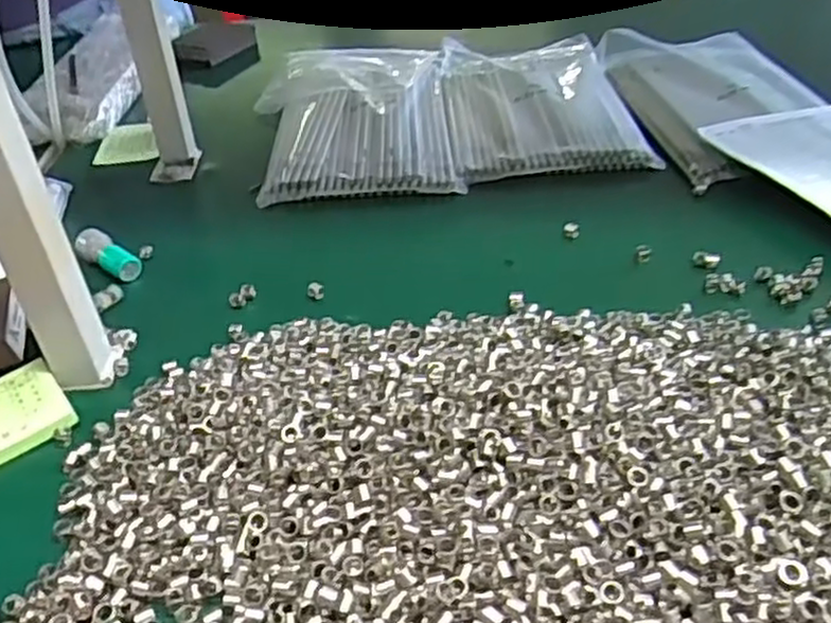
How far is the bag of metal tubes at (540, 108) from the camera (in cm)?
83.5
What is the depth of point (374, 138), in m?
0.795
